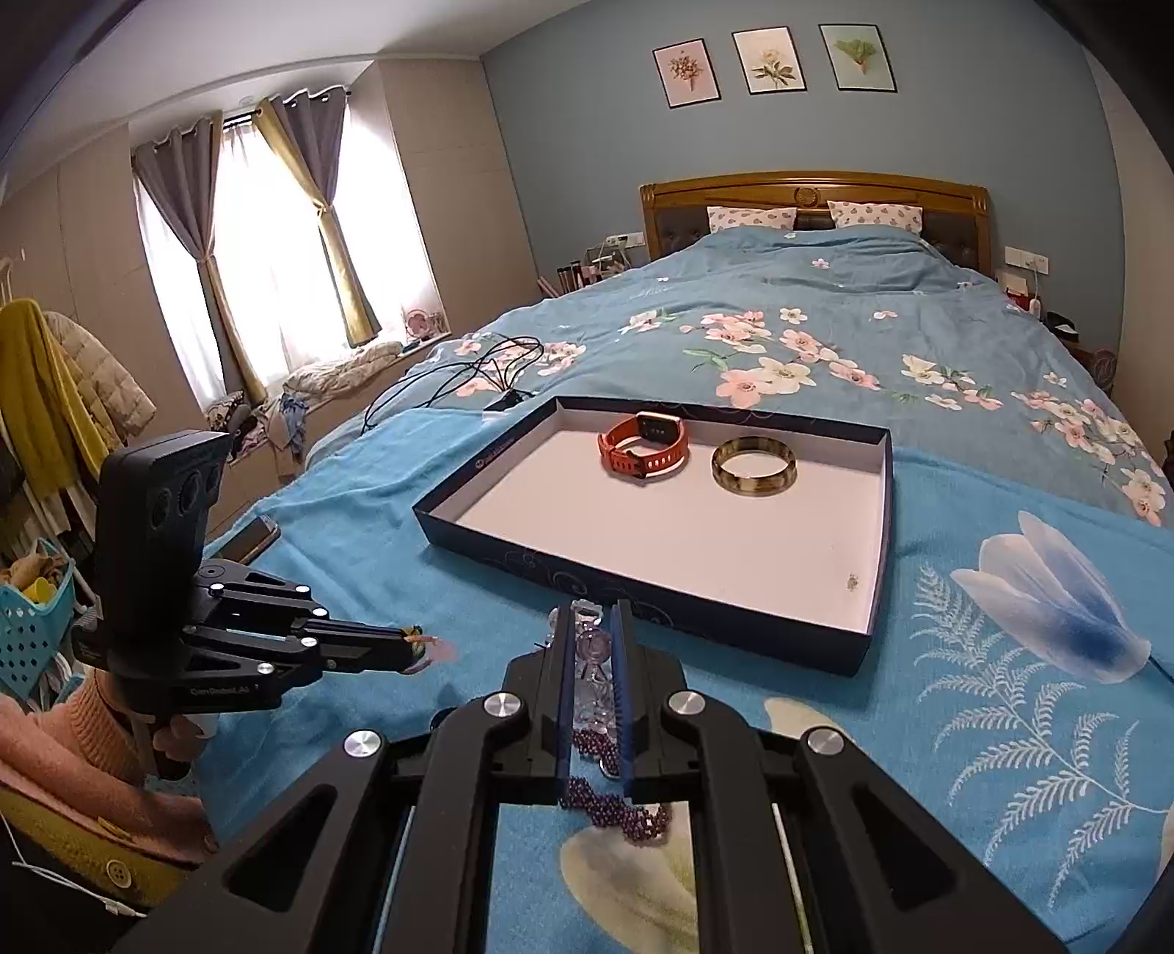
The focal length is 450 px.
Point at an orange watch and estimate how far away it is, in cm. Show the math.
Position in the image: (658, 428)
Opposite edges: (601, 456), (686, 433)
Apparent size = √((686 − 601)² + (456 − 433)²) = 88 px
True size ≈ 7.0 cm
Depth = focal length × true size / apparent size = 450 × 7.0 / 88 = 35.8 cm
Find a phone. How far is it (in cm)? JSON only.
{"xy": [254, 538], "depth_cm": 38.3}
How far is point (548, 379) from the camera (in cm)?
87.6
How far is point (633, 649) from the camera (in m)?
0.098
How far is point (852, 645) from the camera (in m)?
0.158
